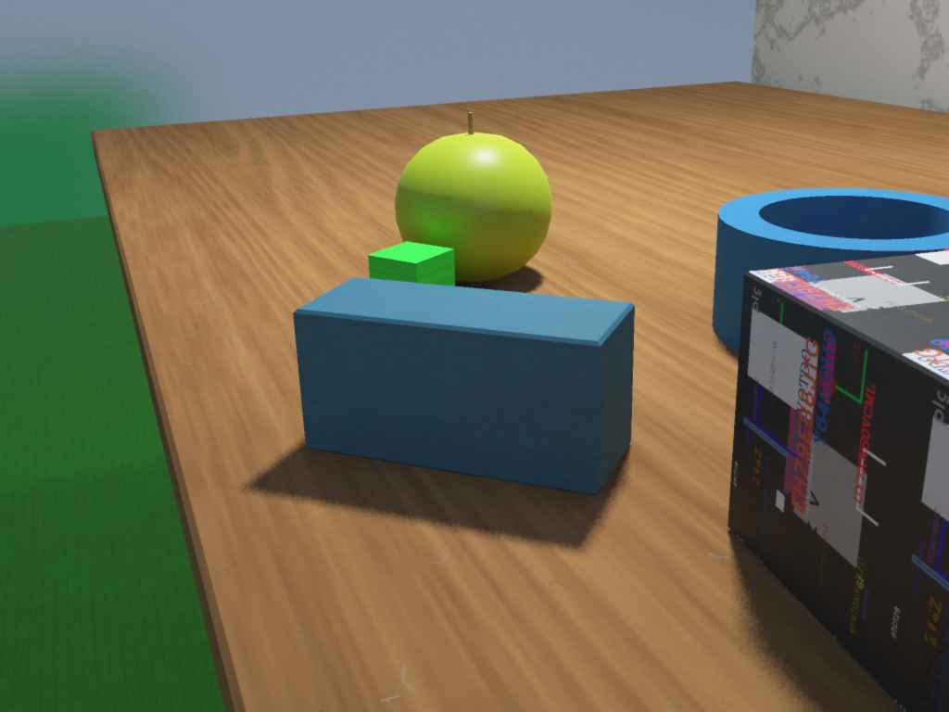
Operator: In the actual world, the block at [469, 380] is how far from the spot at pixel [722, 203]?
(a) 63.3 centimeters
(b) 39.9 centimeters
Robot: (b)
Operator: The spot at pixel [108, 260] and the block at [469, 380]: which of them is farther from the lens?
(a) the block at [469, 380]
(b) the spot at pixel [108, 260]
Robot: (b)
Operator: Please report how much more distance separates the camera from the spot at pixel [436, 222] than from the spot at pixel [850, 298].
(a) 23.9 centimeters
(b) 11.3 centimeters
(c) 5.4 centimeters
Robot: (a)
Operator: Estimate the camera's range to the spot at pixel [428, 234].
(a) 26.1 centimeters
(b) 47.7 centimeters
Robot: (b)
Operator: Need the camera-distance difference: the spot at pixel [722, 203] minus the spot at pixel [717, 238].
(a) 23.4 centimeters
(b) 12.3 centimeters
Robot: (a)
